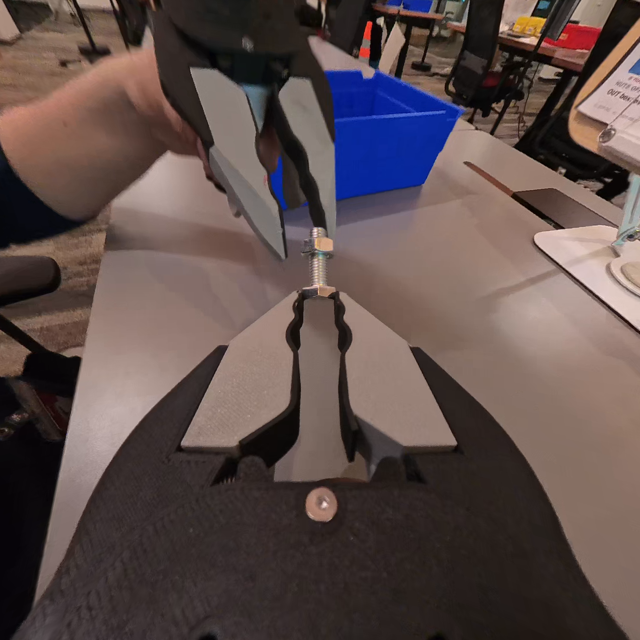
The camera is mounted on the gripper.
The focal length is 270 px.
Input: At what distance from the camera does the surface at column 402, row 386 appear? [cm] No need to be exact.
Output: 8 centimetres from the camera.
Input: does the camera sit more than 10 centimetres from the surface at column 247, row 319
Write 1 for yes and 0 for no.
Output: 1
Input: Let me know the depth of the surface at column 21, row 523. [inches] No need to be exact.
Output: 8 inches or so.
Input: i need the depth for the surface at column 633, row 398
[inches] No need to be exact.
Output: Its depth is about 9 inches.
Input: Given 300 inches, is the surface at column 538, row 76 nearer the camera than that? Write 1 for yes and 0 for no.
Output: 1
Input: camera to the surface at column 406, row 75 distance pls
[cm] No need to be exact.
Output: I'd say 447 centimetres.
